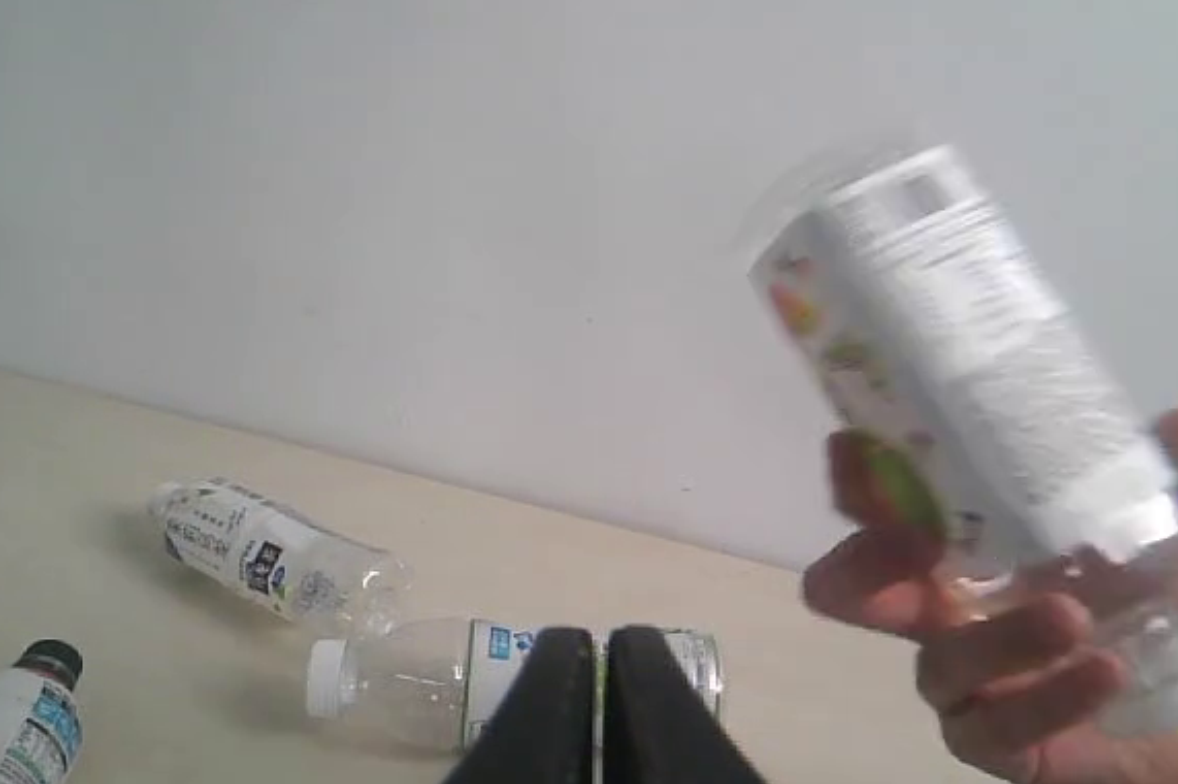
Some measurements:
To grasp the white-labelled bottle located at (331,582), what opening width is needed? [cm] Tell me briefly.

Probably around 6.1 cm.

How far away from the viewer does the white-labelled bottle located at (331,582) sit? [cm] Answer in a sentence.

That's 62.8 cm.

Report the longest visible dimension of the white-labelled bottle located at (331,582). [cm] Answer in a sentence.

I make the white-labelled bottle located at (331,582) about 18.0 cm.

